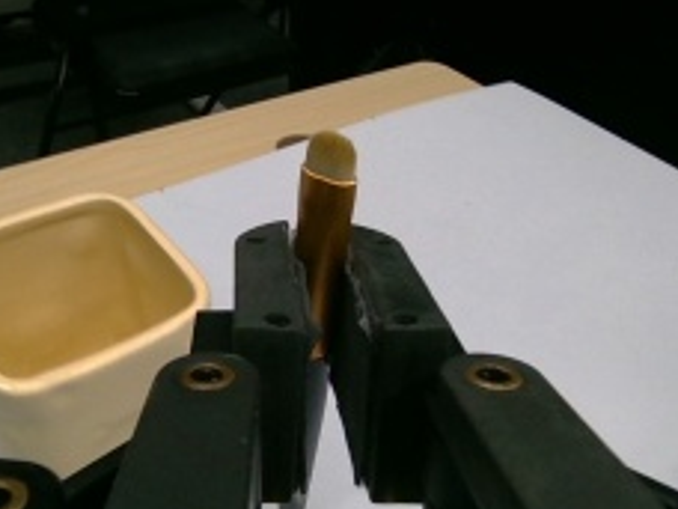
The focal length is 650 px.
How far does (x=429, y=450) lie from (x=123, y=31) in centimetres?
118.5

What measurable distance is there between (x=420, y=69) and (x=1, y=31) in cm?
178.5

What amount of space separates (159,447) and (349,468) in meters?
0.261

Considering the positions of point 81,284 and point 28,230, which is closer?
point 28,230

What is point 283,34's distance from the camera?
3.963ft

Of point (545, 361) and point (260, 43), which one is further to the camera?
point (260, 43)

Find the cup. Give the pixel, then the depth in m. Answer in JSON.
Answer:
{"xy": [57, 325], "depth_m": 0.272}

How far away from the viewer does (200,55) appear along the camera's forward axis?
1097 mm

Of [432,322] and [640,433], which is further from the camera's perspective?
[640,433]

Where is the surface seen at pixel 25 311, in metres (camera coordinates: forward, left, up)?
(0.258, 0.132, -0.024)

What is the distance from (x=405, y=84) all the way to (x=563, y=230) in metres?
0.258

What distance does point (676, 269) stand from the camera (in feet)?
1.545

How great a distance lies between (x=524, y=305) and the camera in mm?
418

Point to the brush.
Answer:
(319, 230)

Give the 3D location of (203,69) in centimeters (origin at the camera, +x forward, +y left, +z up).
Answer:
(109.4, 23.2, 31.4)

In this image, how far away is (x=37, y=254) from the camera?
9.72 inches

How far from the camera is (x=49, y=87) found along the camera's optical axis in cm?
175.5

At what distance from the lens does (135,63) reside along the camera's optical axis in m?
1.034

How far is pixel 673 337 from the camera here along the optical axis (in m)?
0.418
